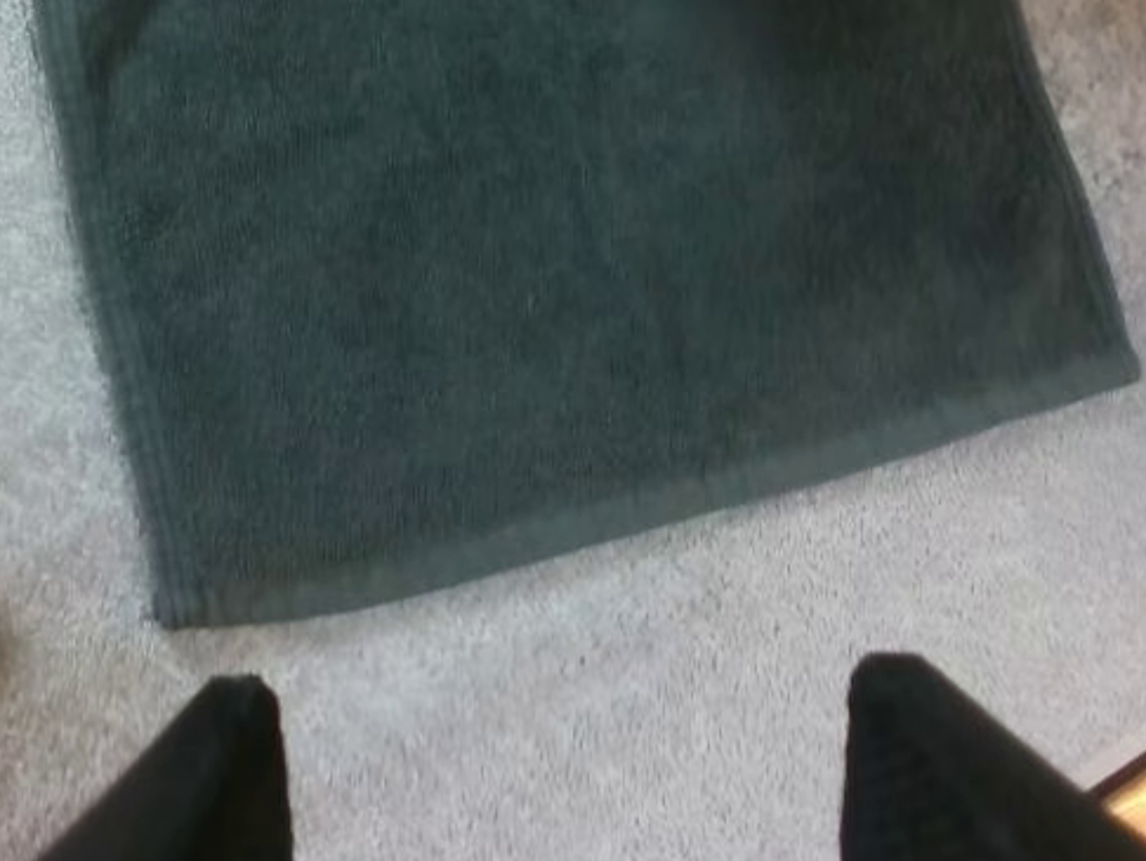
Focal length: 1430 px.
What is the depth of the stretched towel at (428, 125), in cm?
43.0
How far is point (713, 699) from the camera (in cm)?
38.7
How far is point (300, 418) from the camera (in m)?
0.376
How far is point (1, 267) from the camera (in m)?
0.370
